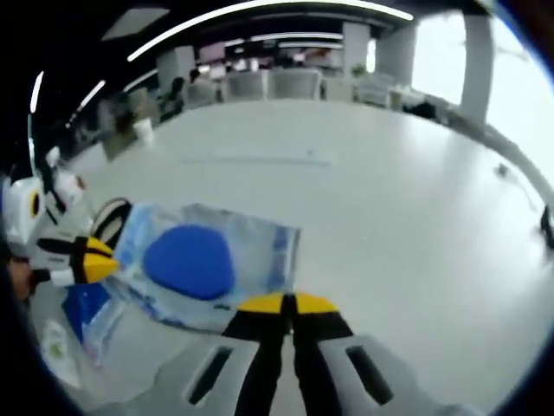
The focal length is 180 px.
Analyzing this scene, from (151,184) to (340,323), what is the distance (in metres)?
0.359

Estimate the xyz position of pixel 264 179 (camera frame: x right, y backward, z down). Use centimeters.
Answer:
(-2.8, -25.7, -4.5)

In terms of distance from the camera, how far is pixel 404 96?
1.911 metres

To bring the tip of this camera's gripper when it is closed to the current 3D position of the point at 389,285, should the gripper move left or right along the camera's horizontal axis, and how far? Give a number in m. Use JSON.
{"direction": "right", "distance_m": 0.083}

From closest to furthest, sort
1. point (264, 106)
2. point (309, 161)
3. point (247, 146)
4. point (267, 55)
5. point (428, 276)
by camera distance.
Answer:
point (428, 276) → point (309, 161) → point (247, 146) → point (264, 106) → point (267, 55)

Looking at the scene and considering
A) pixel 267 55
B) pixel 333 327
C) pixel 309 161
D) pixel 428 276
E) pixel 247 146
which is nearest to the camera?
pixel 333 327

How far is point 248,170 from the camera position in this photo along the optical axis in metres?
0.278

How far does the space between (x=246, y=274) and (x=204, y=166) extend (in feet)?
0.760

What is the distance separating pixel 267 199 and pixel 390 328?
0.192 metres

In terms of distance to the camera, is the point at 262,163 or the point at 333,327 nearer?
the point at 333,327

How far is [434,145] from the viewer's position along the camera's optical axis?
14.89 inches

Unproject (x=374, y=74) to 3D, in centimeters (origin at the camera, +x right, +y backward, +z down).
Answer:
(134.7, -194.1, -205.7)

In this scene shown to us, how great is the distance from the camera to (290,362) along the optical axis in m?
0.100

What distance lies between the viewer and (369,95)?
2.187 meters

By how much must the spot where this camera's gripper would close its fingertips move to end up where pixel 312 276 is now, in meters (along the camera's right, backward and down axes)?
(0.013, -0.025, 0.001)

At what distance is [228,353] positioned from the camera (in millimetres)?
54

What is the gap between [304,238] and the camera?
0.596ft

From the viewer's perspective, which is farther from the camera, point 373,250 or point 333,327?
point 373,250

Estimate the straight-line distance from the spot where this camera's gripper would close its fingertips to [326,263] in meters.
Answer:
0.043

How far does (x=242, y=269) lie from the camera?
0.149m

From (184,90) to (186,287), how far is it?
2.831 m

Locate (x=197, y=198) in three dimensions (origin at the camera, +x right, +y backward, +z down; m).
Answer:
(-0.120, -0.236, -0.017)

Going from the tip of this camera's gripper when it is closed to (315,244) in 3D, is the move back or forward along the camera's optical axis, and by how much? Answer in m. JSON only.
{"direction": "forward", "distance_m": 0.048}

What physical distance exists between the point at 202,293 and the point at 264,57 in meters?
3.346

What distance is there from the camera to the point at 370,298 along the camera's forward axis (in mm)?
132

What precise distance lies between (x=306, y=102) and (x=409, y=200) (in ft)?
1.995

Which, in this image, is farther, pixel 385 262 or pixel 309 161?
pixel 309 161
